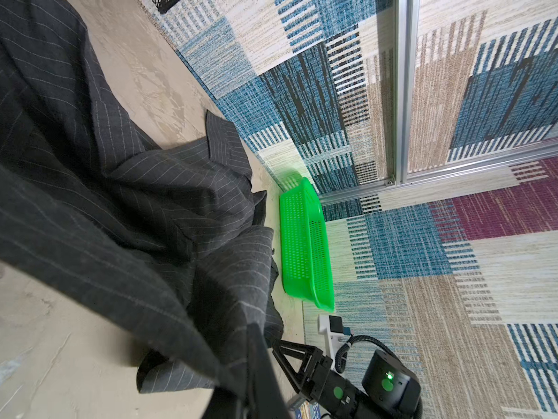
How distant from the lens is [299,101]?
0.578 meters

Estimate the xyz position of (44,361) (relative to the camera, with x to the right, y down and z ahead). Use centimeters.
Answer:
(-19.1, 11.7, 16.8)

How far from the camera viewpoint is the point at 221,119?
1.635 ft

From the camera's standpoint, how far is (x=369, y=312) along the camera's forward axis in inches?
31.12

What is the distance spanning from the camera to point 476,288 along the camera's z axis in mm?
720

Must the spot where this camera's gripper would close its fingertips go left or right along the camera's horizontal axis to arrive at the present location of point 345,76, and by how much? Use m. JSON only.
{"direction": "right", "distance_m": 0.157}

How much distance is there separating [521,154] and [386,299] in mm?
549

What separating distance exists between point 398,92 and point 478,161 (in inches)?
17.93

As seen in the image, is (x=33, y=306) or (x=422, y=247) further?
(x=422, y=247)

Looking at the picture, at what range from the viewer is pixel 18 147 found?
0.158 metres

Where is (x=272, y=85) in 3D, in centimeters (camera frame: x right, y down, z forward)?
(-1.9, -26.7, 53.1)

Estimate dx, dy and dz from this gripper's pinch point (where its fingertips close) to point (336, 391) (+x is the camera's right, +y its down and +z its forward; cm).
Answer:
(10.4, 23.1, 31.8)

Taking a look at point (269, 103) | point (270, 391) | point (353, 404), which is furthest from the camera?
point (269, 103)

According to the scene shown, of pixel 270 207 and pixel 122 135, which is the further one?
pixel 270 207

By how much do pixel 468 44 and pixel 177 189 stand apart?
59.3 cm

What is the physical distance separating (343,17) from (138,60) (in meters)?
0.361

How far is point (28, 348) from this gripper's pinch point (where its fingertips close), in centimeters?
20.2

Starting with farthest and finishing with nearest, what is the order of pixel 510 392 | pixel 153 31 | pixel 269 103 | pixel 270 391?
pixel 510 392, pixel 269 103, pixel 153 31, pixel 270 391

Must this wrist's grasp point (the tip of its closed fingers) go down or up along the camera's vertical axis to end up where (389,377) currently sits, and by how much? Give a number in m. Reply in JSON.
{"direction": "down", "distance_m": 0.195}

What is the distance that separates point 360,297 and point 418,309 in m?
0.153

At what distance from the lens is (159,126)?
0.335m

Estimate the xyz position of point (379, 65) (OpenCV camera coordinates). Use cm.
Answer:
(20.6, -28.4, 52.0)

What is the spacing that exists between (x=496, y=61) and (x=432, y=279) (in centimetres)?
52.1

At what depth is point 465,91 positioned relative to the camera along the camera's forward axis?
588 mm

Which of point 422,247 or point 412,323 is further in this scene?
point 422,247

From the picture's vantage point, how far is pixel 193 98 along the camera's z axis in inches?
17.07

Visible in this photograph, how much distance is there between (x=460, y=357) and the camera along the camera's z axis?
2.237 feet
